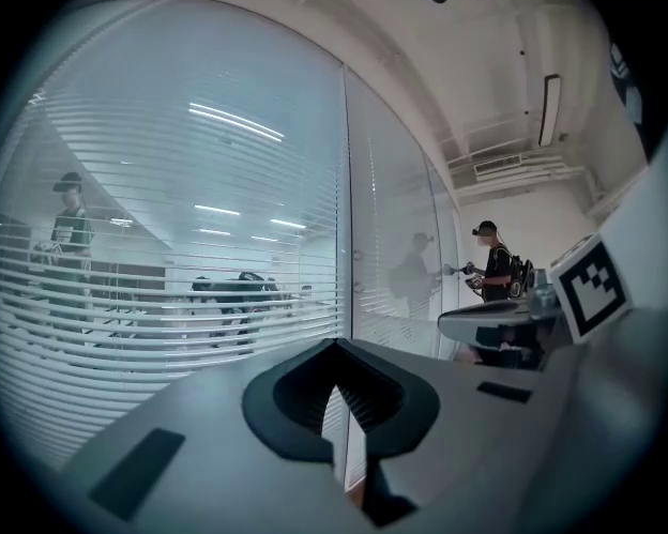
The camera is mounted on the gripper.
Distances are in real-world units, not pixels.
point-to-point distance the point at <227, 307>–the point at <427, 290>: 102 centimetres
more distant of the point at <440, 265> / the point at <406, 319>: the point at <440, 265>
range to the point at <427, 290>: 92 centimetres
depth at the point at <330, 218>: 42 centimetres
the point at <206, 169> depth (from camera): 22 centimetres
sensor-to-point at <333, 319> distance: 41 centimetres
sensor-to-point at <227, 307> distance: 25 centimetres
